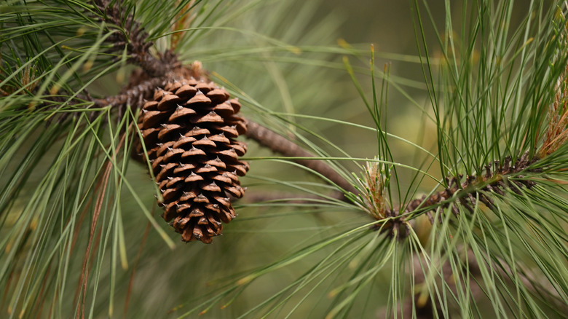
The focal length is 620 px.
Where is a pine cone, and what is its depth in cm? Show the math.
Pixel: (194, 155)
Endpoints: (184, 79), (206, 242)
Size in pixels = sqrt((206 - 184)^2 + (242 - 79)^2) = 164 px
Real size ≈ 10.0 cm
Distance = focal length * real size / size in pixels = 620 * 10.0 / 164 = 37.8 cm
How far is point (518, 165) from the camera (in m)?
0.37
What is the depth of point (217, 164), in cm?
37.1
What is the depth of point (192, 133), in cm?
37.7
